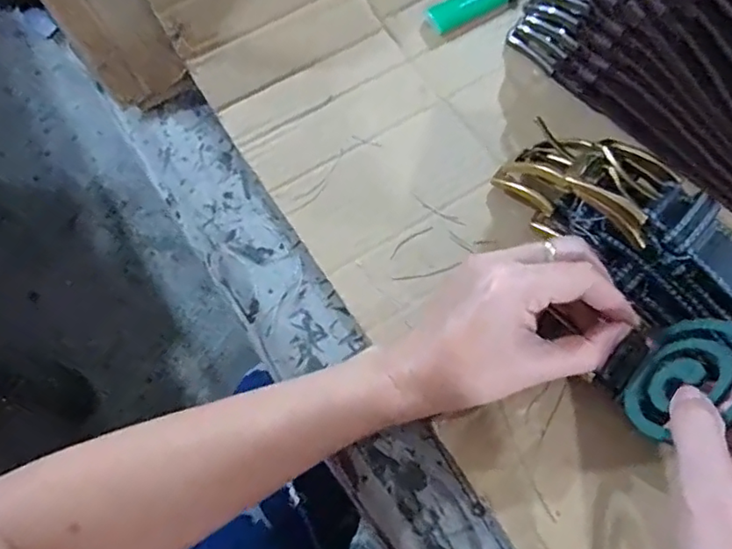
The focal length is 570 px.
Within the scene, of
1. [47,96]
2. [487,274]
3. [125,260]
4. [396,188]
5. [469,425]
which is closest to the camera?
[487,274]

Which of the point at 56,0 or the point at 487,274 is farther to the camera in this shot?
the point at 56,0

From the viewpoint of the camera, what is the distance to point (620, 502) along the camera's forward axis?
0.30 meters

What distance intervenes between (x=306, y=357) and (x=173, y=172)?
0.584ft

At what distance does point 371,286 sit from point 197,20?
24.0cm

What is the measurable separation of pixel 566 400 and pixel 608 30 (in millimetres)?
245

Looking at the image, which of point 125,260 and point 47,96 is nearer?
point 125,260

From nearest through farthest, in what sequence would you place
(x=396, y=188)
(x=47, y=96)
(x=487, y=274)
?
(x=487, y=274)
(x=396, y=188)
(x=47, y=96)

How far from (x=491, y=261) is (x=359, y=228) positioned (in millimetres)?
123

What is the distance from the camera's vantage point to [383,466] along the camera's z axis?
0.32 metres

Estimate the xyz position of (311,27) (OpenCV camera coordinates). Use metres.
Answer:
(-0.042, -0.192, 0.446)

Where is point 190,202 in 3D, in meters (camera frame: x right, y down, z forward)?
(-0.123, -0.051, 0.412)

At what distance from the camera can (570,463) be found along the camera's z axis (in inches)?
12.26

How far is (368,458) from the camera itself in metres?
0.33

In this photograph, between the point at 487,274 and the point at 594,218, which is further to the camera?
the point at 594,218

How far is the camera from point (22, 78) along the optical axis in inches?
62.47

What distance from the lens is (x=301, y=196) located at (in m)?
0.40

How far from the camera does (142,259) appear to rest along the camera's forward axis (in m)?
1.33

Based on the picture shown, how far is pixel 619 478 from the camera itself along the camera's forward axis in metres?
0.31

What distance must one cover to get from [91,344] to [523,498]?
118.6cm

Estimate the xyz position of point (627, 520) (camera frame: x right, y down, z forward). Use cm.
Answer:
(13.8, 13.0, 30.0)

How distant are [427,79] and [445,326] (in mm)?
229

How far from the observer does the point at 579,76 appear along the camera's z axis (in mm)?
408
